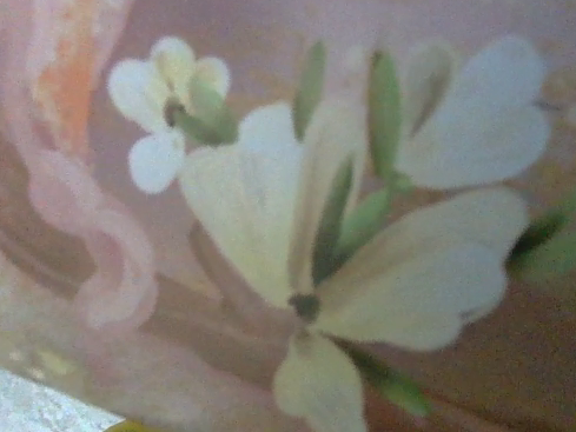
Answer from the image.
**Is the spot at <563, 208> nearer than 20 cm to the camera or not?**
Yes

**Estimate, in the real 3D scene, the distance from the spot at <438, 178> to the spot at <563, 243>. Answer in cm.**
3.4 cm

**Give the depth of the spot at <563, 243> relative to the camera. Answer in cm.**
10.6 cm

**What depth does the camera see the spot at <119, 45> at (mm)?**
143 mm

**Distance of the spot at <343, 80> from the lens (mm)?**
120 mm

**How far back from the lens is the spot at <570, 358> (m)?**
0.107 m

